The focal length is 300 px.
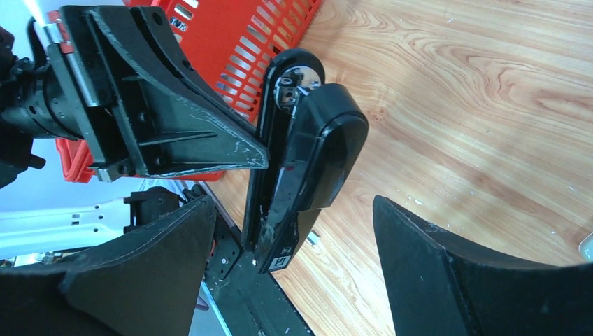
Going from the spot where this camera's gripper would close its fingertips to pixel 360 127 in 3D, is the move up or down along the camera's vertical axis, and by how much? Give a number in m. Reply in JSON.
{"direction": "up", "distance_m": 0.035}

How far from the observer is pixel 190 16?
0.37 m

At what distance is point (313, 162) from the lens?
136 mm

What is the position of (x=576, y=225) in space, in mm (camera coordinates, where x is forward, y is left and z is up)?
(248, -236, -49)

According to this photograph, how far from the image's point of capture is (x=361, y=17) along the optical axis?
441 mm

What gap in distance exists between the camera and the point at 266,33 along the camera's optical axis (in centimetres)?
45.4

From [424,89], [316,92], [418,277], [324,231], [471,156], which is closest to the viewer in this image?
[418,277]

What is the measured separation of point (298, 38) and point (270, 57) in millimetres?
61

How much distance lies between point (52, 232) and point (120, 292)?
422mm

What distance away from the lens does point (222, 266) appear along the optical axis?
502 mm

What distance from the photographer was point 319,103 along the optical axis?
0.13 meters

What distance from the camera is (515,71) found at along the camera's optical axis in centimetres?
29.9

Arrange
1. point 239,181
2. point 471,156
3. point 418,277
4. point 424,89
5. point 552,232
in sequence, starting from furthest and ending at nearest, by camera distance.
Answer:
point 239,181 → point 424,89 → point 471,156 → point 552,232 → point 418,277

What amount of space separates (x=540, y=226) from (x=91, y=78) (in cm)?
35.7

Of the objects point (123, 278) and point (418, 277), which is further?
point (418, 277)

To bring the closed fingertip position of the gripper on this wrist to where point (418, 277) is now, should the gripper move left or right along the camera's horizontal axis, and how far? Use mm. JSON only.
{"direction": "right", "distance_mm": 45}

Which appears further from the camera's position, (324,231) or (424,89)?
(324,231)

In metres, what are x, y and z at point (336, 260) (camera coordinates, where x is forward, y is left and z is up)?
(0.383, -0.055, -0.119)

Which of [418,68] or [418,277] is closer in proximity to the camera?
[418,277]

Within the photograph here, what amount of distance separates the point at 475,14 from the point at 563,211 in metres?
0.23

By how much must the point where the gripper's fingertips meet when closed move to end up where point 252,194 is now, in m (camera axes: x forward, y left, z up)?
(0.053, 0.022, -0.001)

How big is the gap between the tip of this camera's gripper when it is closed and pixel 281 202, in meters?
0.02

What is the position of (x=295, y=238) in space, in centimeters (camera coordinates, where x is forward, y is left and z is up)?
(19.0, -0.1, -4.5)

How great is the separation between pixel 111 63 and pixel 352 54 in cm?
34.7

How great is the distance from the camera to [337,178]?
5.85 inches

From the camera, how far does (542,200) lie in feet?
0.87

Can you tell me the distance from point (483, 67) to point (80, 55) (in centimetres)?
35.9
